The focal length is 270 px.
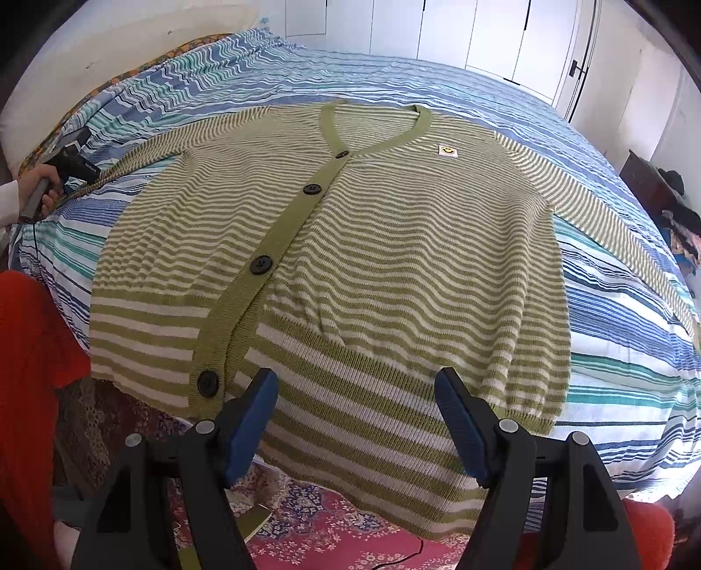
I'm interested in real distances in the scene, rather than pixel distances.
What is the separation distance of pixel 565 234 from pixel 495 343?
0.189 m

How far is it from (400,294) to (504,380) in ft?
0.240

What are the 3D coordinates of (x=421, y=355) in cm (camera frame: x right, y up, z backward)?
(3.4, -2.7, -12.8)

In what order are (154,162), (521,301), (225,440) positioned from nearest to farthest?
(225,440), (521,301), (154,162)

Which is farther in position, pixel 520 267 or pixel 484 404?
pixel 520 267

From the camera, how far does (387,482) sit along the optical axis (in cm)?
10.6

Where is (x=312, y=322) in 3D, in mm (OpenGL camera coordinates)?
(-21, -11, -136)

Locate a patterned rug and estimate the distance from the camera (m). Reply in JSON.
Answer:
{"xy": [314, 522], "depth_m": 0.414}

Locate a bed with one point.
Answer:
(613, 386)

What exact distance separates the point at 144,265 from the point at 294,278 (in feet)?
0.429

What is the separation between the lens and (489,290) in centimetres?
15.2

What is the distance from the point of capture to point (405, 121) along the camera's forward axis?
0.336 meters

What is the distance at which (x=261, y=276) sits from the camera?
155 millimetres

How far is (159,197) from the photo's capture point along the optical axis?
21.1cm

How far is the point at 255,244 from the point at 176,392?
0.107 metres

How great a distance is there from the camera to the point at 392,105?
1.278 feet

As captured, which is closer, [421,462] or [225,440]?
[225,440]

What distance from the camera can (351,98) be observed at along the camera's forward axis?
410 millimetres

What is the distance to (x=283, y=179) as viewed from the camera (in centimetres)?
22.1
